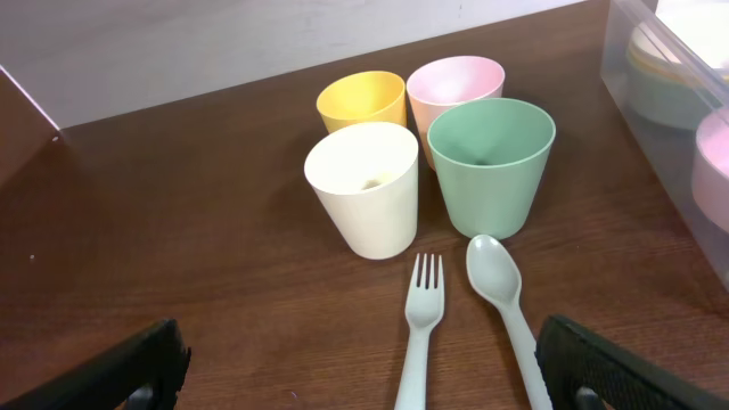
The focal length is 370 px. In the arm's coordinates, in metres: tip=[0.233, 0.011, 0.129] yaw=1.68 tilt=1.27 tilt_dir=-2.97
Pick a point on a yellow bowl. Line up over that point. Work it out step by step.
Yellow bowl: at (362, 98)
Where the gripper would land: below the picture
Offset right in the picture ≈ -0.020 m
Offset up in the picture ≈ 0.275 m
Picture right, in the arm's axes = (cos(yaw), sin(yaw)) = (cos(1.68), sin(1.68)) = (-0.109, 0.994)
Picture up, in the arm's axes = (-sin(yaw), cos(yaw)) = (-0.994, -0.109)
Move = offset right * picture right + offset up * picture up = -0.020 * (-0.109, 0.994) + 0.275 * (-0.994, -0.109) = (-0.271, -0.050) m
Goal = tip + move = (0.233, 0.011) + (-0.271, -0.050) = (-0.038, -0.039) m
Distance to move = sqrt((-0.271)^2 + (-0.050)^2) = 0.276 m
Lined up to begin with (within 0.02 m)? 0.276 >= 0.02, so no
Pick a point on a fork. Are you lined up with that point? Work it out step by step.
Fork: at (426, 292)
Where the gripper would land: below the picture
Offset right in the picture ≈ 0.014 m
Offset up in the picture ≈ 0.098 m
Picture right, in the arm's axes = (cos(yaw), sin(yaw)) = (cos(1.68), sin(1.68)) = (-0.109, 0.994)
Picture up, in the arm's axes = (-sin(yaw), cos(yaw)) = (-0.994, -0.109)
Move = offset right * picture right + offset up * picture up = 0.014 * (-0.109, 0.994) + 0.098 * (-0.994, -0.109) = (-0.099, 0.003) m
Goal = tip + move = (0.233, 0.011) + (-0.099, 0.003) = (0.134, 0.014) m
Distance to move = sqrt((-0.099)^2 + 0.003^2) = 0.099 m
Lined up (within 0.02 m)? 0.099 >= 0.02, so no
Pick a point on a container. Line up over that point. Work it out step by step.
Container: at (664, 73)
Where the gripper would land: below the picture
Offset right in the picture ≈ 0.192 m
Offset up in the picture ≈ 0.194 m
Picture right, in the arm's axes = (cos(yaw), sin(yaw)) = (cos(1.68), sin(1.68)) = (-0.109, 0.994)
Picture up, in the arm's axes = (-sin(yaw), cos(yaw)) = (-0.994, -0.109)
Move = offset right * picture right + offset up * picture up = 0.192 * (-0.109, 0.994) + 0.194 * (-0.994, -0.109) = (-0.214, 0.170) m
Goal = tip + move = (0.233, 0.011) + (-0.214, 0.170) = (0.019, 0.181) m
Distance to move = sqrt((-0.214)^2 + 0.170^2) = 0.273 m
Lined up to begin with (within 0.02 m)? 0.273 >= 0.02, so no
